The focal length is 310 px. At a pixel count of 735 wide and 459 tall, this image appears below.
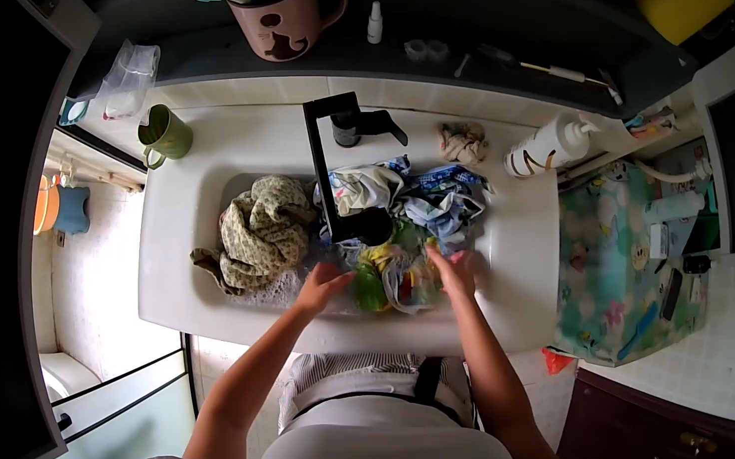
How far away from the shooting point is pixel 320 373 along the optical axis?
17.23 inches

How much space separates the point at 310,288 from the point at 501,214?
38.8 centimetres

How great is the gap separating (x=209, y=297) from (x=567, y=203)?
1.028 m

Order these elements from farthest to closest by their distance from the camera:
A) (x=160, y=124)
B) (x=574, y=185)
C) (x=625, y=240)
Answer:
(x=574, y=185), (x=625, y=240), (x=160, y=124)

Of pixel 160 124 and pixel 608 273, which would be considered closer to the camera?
pixel 160 124

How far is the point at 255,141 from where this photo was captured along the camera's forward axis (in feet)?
1.797

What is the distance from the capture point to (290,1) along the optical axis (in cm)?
21.0

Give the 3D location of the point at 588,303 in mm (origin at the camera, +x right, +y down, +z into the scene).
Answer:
(628, 232, 694)

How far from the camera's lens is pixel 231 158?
0.552 metres

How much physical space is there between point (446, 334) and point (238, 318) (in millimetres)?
408

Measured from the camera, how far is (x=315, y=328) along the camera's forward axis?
0.550 m

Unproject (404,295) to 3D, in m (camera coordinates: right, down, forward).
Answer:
(0.071, 0.130, 0.583)

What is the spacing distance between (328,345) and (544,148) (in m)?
0.508

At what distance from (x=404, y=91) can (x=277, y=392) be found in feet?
1.935

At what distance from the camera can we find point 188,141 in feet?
1.777

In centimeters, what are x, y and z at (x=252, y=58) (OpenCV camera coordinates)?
(-13.9, -19.6, 30.1)

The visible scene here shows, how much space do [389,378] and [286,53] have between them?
42.9cm

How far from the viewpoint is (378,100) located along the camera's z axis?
1.697ft

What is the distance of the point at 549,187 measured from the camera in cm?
55.4

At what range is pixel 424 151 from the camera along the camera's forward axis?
554mm

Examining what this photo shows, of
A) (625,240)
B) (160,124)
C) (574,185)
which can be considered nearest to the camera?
(160,124)

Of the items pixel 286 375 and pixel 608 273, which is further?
pixel 608 273
